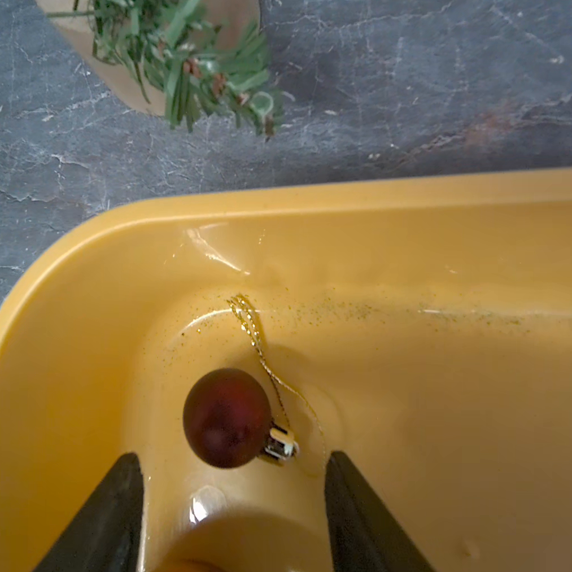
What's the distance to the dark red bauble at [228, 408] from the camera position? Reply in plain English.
The z-distance from the camera to the dark red bauble at [228, 408] is 113 mm.

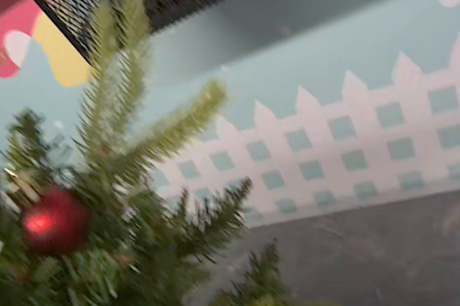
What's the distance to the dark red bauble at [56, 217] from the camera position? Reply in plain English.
The z-distance from the camera to the dark red bauble at [56, 217] is 191 mm.

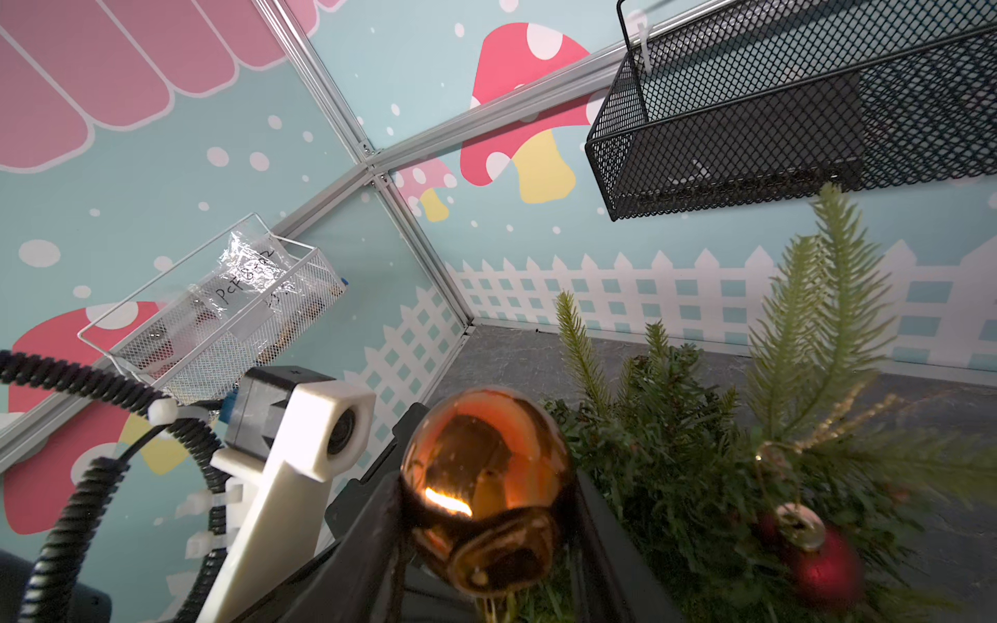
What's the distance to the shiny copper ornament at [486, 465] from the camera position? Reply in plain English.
The z-distance from the camera to the shiny copper ornament at [486, 465] is 78 mm.

